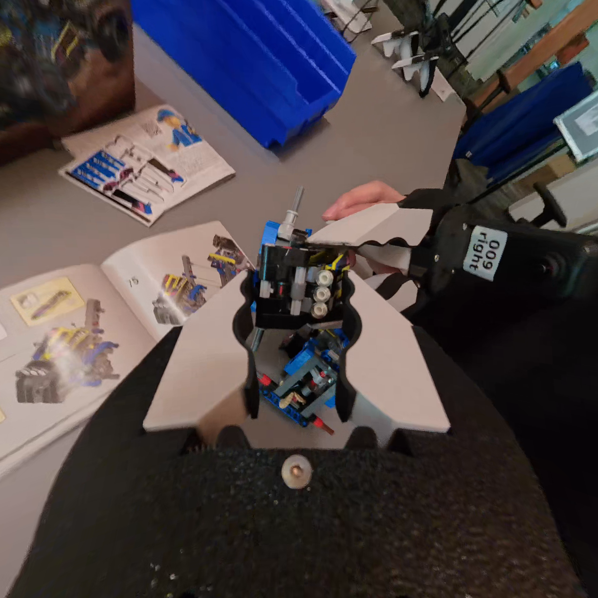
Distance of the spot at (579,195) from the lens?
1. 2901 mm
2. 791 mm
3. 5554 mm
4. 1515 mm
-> 1. 2901 mm
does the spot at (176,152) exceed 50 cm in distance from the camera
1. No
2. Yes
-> 1. No
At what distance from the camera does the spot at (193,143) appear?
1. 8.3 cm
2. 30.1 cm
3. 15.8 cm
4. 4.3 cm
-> 2. 30.1 cm
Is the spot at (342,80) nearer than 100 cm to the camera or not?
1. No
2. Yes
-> 2. Yes
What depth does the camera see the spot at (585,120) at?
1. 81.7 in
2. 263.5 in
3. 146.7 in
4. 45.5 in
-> 4. 45.5 in
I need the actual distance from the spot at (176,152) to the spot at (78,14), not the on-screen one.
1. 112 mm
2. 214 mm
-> 1. 112 mm
